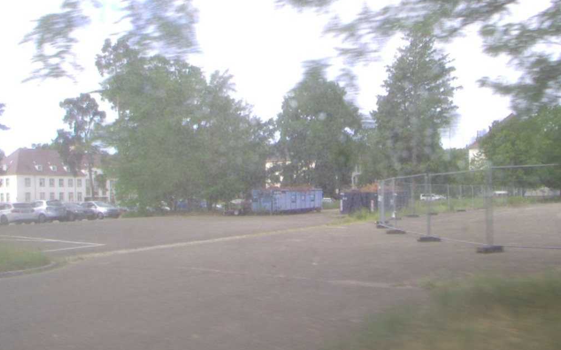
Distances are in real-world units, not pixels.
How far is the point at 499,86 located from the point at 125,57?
657 centimetres

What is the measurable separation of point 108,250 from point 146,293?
28.0 ft

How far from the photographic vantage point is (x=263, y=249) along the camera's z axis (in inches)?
598

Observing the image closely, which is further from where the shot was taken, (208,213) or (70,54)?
(208,213)

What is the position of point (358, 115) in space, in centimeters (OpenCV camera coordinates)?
(60, -44, 420)

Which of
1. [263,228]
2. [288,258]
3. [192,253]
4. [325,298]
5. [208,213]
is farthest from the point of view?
[208,213]

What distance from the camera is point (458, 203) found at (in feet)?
165

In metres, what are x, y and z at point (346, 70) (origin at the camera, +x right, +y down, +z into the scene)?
(0.53, -0.81, 4.39)

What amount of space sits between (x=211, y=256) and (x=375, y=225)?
13.4 m

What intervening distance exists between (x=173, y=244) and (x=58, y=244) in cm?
355

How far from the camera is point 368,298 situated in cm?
778

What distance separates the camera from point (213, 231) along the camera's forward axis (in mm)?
22577

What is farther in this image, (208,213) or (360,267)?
(208,213)

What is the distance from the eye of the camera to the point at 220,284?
932 centimetres

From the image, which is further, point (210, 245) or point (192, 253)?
point (210, 245)

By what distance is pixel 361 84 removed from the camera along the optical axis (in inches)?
177

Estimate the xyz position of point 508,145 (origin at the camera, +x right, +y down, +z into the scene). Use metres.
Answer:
(30.85, -3.82, 72.85)

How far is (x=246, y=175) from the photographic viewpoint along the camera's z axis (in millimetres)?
40283

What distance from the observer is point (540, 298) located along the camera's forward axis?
565 centimetres

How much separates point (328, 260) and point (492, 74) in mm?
5450

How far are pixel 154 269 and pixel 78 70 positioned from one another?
8.17 metres

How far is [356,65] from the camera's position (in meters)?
4.49

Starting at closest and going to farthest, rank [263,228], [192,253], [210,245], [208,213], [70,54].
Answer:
[70,54], [192,253], [210,245], [263,228], [208,213]
